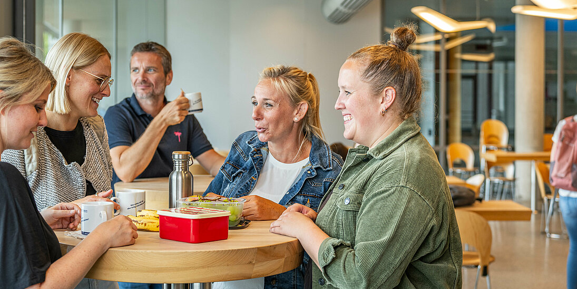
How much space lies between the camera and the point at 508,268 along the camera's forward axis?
5.43 m

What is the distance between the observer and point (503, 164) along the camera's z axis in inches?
374

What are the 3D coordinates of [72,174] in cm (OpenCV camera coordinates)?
(-77, 11, 211)

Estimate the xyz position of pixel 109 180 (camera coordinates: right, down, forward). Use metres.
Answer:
(-0.71, 0.14, 2.34)

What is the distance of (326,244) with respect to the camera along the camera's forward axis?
1529 mm

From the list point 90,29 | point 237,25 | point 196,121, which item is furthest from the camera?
point 237,25

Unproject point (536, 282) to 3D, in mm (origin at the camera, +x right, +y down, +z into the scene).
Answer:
(2058, 1150, 4929)

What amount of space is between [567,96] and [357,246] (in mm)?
10100

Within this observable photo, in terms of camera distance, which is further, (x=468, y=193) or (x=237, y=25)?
(x=237, y=25)

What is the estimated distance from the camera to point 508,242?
657cm

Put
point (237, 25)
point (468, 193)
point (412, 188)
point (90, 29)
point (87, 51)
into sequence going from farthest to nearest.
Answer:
point (237, 25)
point (90, 29)
point (468, 193)
point (87, 51)
point (412, 188)

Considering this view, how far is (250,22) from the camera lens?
10181mm

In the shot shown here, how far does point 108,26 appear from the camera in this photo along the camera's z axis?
20.5 ft

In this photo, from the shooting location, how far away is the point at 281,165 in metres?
2.26

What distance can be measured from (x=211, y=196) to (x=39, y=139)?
62 centimetres

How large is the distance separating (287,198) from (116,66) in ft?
16.7

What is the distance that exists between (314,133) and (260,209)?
1.50ft

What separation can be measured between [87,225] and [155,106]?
1.89 meters

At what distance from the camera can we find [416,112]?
172 cm

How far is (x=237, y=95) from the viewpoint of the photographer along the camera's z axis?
10.2 m

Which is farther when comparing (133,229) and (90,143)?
(90,143)

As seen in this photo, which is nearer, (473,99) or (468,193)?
(468,193)

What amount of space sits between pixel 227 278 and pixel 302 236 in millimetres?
253
